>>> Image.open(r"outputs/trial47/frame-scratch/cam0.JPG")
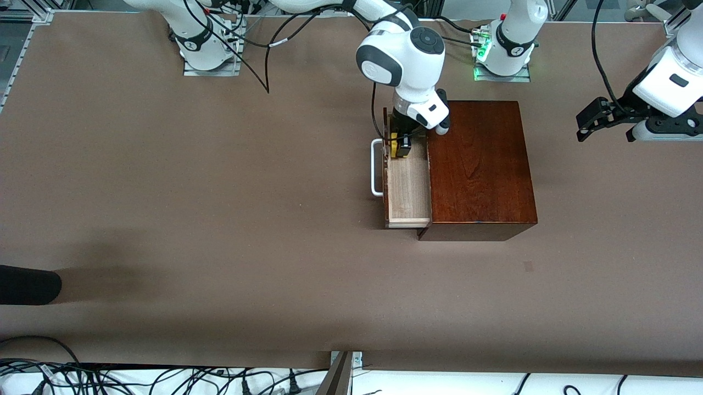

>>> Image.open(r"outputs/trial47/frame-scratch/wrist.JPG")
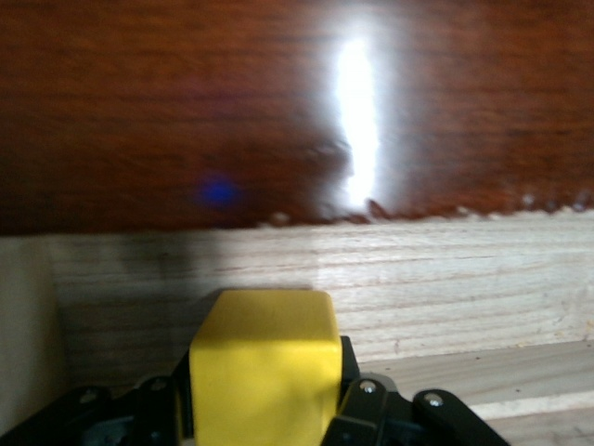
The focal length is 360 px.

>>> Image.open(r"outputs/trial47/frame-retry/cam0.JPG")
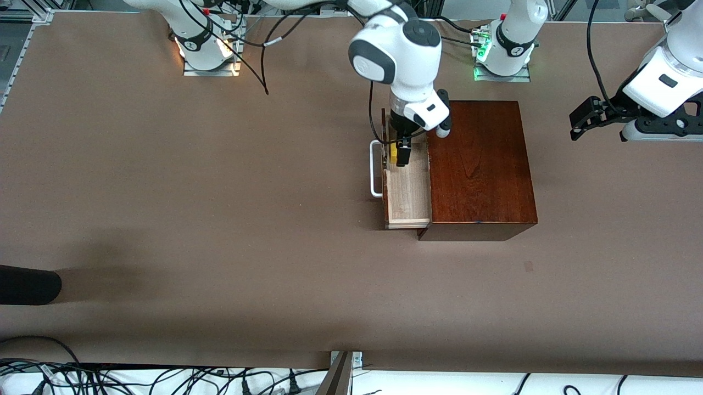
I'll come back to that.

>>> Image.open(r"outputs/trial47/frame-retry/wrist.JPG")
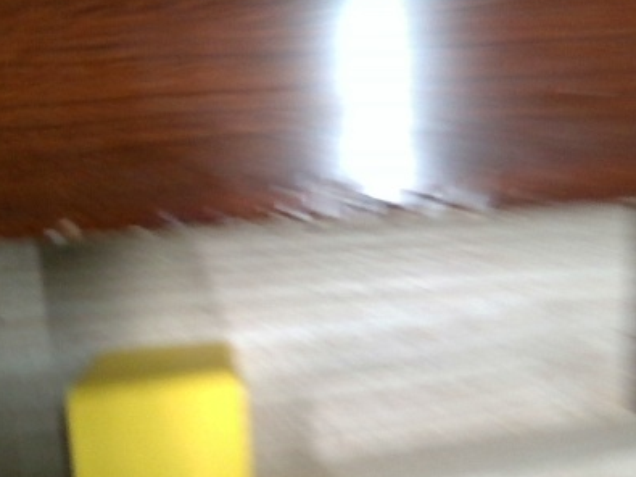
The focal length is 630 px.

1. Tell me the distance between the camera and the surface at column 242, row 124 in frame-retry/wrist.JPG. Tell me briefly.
Roughly 5.6 inches.
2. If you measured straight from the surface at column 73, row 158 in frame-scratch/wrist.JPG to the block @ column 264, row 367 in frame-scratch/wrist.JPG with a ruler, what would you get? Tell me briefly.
Looks like 3.3 inches.
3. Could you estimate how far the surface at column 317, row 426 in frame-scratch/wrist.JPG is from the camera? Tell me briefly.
Roughly 4.8 inches.
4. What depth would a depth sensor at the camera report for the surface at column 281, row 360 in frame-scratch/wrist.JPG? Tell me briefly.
It's about 4.7 inches away.
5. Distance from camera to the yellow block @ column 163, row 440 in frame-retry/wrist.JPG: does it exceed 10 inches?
No.
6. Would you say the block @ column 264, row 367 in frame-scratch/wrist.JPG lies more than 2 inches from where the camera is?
Yes.
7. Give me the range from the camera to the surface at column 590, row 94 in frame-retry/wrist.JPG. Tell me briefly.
It's roughly 6.1 inches from the lens.
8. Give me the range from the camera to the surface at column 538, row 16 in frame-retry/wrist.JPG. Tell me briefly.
Somewhere near 6.0 inches.
